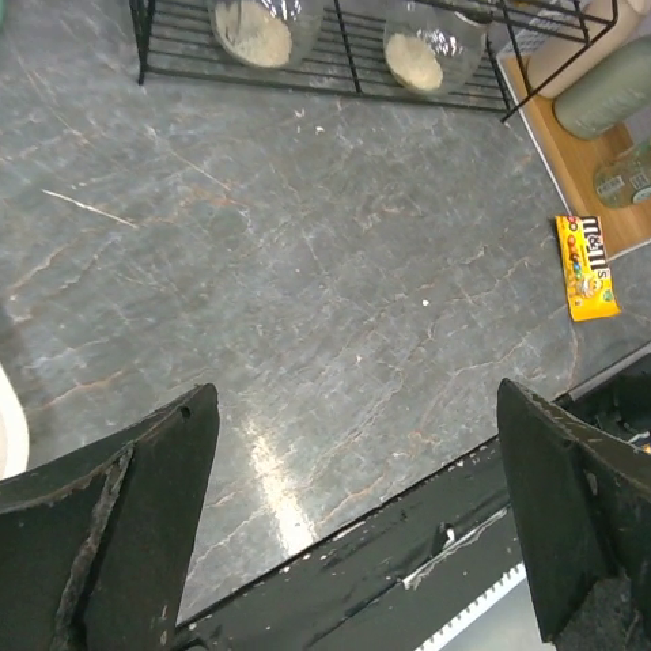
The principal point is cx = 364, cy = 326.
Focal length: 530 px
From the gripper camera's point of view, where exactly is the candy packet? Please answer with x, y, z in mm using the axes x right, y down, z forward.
(265, -72, 631)
